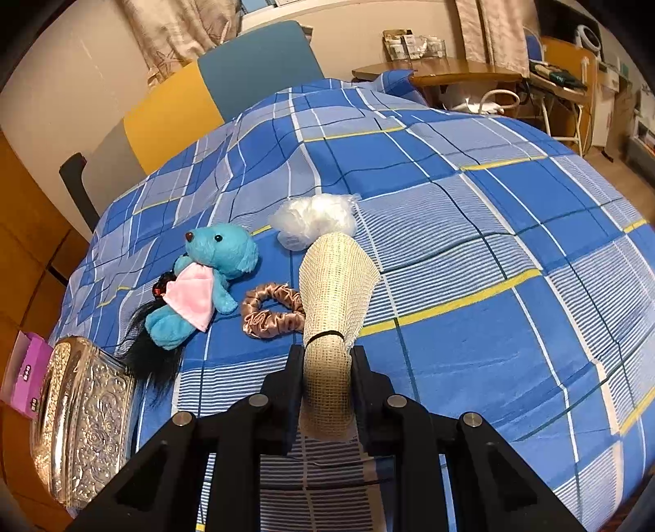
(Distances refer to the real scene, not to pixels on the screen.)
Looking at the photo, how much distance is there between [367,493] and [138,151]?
3.700 ft

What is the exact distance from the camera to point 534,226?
17.4cm

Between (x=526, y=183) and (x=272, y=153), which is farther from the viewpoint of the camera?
(x=272, y=153)

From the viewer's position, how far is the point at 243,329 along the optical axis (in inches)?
8.17

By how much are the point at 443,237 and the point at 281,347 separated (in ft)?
0.546

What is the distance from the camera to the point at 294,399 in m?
0.081

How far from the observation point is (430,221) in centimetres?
21.6

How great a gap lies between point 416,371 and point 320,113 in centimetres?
45.5

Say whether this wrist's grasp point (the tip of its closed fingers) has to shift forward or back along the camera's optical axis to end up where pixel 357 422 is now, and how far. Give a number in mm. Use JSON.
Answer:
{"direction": "back", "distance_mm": 51}

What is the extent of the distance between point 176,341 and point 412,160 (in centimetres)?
34.5

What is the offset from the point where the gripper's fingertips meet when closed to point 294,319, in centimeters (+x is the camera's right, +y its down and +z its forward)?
(-2.4, -1.1, 5.7)

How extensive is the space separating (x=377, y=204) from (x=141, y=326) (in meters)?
0.292

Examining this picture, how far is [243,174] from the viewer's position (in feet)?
1.387

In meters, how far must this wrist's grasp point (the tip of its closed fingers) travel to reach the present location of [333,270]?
0.045

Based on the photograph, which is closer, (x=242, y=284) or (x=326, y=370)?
(x=326, y=370)

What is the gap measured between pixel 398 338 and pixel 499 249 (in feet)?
0.390

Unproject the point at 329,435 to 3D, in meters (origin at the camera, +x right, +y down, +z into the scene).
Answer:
(0.002, 0.065, 0.097)

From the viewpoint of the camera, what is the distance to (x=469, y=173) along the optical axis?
0.238m

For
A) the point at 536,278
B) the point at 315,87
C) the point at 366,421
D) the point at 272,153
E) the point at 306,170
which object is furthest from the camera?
the point at 315,87

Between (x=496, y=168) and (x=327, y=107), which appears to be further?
(x=327, y=107)

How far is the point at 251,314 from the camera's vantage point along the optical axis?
206 mm

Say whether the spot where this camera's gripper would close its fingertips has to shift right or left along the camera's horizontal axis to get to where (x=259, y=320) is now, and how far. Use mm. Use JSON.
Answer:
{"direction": "left", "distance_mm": 53}

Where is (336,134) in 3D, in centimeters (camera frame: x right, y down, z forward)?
(1.8, -23.9, 34.4)

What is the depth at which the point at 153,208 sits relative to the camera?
52.1 centimetres

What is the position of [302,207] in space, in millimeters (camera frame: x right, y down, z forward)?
(-21, -74, 229)

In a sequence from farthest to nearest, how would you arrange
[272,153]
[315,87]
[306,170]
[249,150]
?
[315,87]
[249,150]
[272,153]
[306,170]

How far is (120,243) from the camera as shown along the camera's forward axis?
1.677 feet
